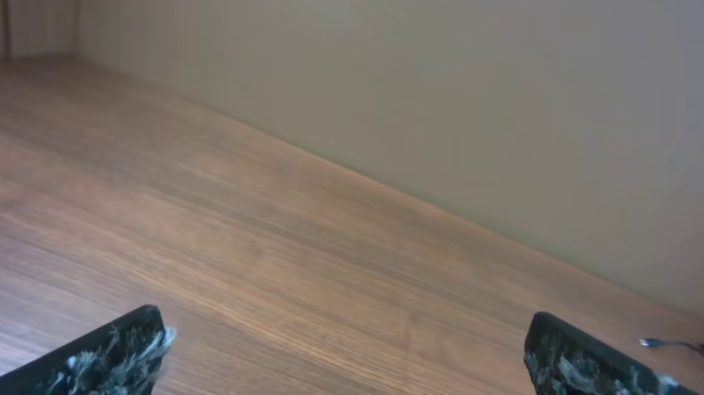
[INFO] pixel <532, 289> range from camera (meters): 0.526
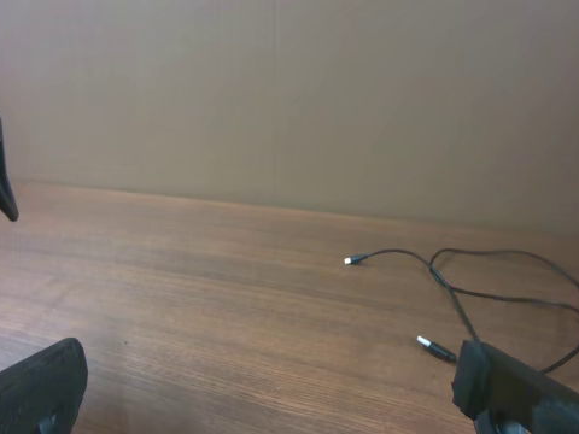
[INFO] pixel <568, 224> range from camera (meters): 0.568
